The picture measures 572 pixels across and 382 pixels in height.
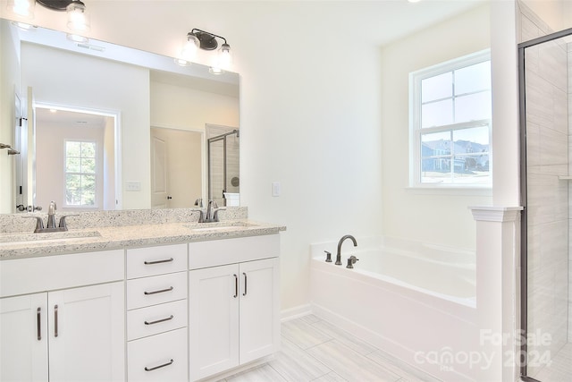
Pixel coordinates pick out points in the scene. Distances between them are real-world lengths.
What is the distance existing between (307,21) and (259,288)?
2305 millimetres

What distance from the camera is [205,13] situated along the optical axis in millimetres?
2229

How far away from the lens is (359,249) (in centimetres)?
308

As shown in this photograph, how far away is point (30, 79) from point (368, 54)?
2853 mm

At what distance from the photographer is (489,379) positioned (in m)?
1.59

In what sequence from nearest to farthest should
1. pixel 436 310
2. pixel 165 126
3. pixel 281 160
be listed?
pixel 436 310, pixel 165 126, pixel 281 160

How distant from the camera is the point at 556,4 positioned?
7.25ft

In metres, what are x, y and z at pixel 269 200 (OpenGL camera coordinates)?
(-0.14, -0.08, -2.55)

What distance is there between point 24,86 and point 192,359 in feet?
5.82

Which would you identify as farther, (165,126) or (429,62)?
(429,62)

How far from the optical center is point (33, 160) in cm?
173

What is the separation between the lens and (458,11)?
260 cm

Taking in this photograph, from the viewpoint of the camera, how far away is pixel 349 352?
2.11 meters

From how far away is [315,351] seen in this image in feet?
7.00

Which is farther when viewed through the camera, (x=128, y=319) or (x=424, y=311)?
(x=424, y=311)

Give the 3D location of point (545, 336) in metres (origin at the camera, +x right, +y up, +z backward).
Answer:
(1.60, -0.90, -1.88)

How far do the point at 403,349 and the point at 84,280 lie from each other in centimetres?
189

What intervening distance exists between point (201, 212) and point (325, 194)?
1.22 meters

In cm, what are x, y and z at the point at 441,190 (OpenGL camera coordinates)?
(143, 1, -279)

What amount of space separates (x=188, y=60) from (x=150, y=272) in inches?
58.1

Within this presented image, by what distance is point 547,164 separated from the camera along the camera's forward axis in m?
1.91

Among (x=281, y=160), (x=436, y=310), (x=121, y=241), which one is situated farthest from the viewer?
(x=281, y=160)
